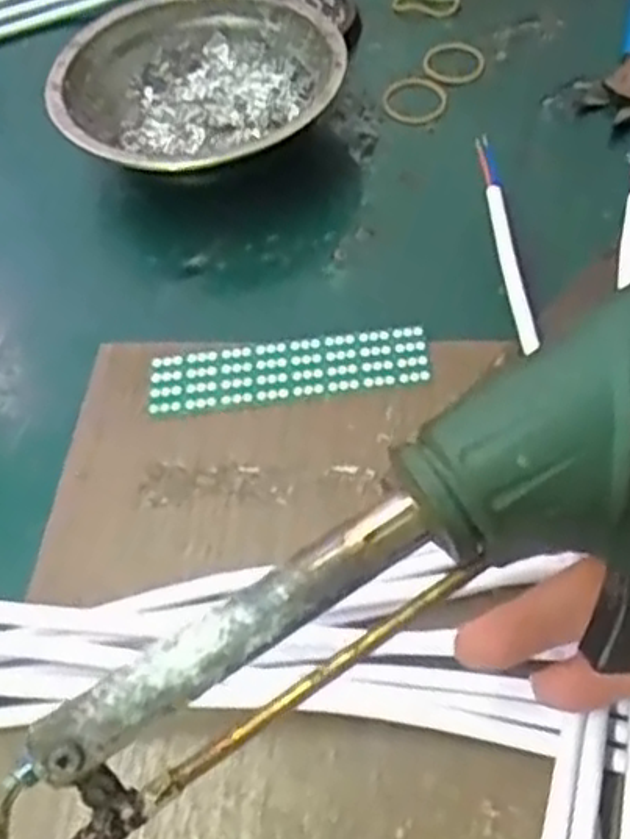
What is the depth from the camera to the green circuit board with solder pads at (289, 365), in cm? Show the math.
Edge pixels: (149, 387), (428, 353)
Actual span across the line of sight ≈ 10.4 cm
Span in pixels = √((428 - 149)² + (387 - 353)²) = 281 px
Focal length ≈ 940 px
Depth = focal length · actual span / span in pixels = 940 · 10.4 / 281 = 34.8 cm
